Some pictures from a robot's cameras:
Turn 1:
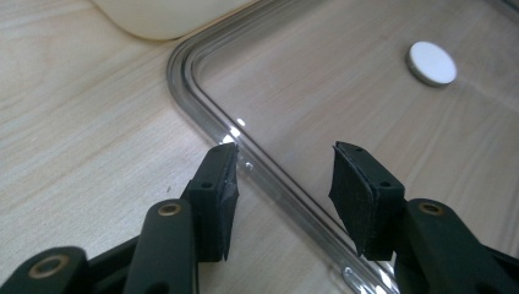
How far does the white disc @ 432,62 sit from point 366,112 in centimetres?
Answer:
7.0
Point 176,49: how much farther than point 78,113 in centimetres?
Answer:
2.5
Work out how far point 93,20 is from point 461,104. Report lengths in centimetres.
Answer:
22.8
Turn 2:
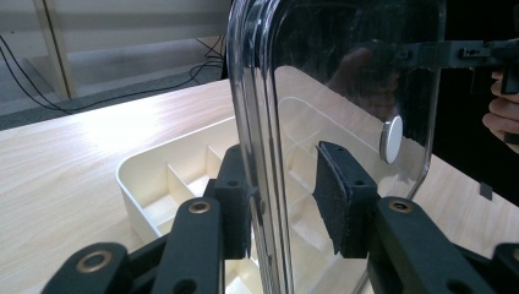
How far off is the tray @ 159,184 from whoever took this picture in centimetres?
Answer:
30.3
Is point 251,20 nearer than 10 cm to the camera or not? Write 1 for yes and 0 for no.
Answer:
1
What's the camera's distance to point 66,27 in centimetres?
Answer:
118.1
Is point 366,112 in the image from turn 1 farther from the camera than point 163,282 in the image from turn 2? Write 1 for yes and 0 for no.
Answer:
1
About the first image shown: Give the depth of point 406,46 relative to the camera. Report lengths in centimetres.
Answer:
18.8
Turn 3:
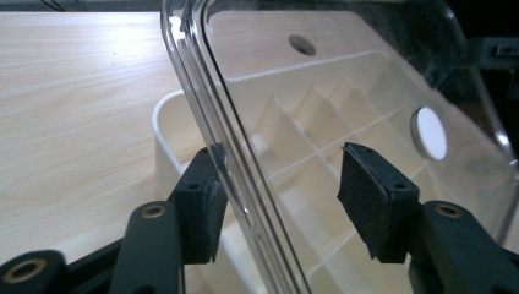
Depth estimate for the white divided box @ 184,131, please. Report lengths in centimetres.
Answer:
19.1
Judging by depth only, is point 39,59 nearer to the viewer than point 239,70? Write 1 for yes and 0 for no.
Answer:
1
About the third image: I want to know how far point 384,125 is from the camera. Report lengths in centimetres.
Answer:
28.1
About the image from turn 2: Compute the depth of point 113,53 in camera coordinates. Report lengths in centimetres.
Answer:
168.1
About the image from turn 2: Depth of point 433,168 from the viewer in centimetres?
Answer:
51.3
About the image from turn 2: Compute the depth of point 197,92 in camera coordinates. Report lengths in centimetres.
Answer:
50.7
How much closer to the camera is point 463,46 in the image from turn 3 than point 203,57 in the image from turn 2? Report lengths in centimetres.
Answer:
179.6
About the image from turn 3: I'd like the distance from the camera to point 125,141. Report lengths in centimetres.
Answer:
21.3
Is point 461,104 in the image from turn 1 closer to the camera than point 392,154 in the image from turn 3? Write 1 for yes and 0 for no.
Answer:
1
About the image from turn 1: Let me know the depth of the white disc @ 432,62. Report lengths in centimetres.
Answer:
17.7
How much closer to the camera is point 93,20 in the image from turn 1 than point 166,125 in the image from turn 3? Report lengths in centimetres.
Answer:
3.8
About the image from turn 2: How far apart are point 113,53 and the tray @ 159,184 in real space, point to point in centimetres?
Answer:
172.3
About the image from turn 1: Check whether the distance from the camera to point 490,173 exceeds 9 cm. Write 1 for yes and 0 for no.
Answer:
1
